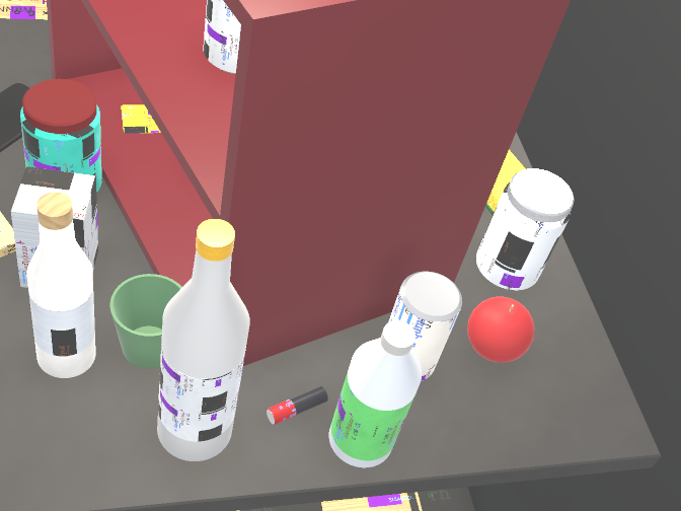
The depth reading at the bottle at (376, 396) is eight hundred seventy-two millimetres.
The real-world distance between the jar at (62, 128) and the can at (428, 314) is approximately four hundred forty-nine millimetres.
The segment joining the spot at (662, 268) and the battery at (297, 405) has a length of four hundred ninety-seven millimetres.
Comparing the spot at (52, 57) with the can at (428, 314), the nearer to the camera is the can at (428, 314).
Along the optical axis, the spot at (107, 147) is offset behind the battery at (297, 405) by one hundred ninety-seven millimetres.
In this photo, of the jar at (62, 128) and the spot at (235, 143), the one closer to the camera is the spot at (235, 143).
